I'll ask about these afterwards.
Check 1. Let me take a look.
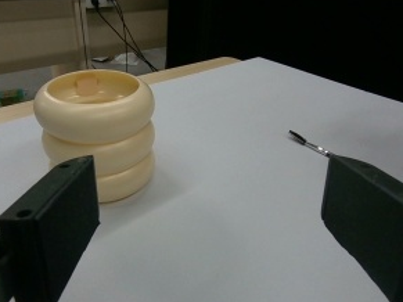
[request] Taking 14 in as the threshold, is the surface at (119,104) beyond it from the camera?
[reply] no
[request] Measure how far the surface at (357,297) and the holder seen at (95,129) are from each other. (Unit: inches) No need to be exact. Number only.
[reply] 9
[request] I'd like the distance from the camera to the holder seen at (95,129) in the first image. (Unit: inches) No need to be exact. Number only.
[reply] 9
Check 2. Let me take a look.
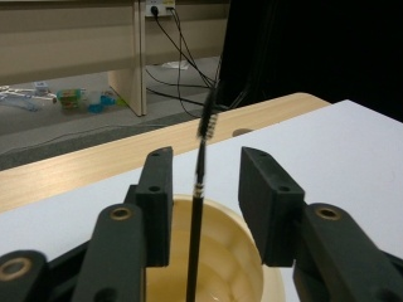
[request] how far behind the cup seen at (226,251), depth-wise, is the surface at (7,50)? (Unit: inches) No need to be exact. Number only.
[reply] 40
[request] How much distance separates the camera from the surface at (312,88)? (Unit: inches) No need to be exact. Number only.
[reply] 47
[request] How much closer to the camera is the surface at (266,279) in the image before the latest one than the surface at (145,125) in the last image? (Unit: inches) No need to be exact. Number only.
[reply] 58
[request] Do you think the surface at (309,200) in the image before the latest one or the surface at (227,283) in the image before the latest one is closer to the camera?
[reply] surface at (227,283) in the image before the latest one
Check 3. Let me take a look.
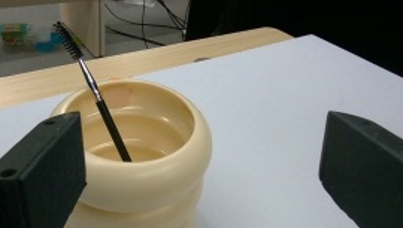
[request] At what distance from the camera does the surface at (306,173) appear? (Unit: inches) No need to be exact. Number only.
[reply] 13
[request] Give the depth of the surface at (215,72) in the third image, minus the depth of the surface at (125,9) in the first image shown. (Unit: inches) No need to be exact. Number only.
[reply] -48
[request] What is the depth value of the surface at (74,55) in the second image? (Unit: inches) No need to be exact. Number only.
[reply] 53
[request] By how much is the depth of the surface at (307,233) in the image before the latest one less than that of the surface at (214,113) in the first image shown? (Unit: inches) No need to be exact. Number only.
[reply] 15
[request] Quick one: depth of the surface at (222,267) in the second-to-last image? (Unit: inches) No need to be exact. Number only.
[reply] 7
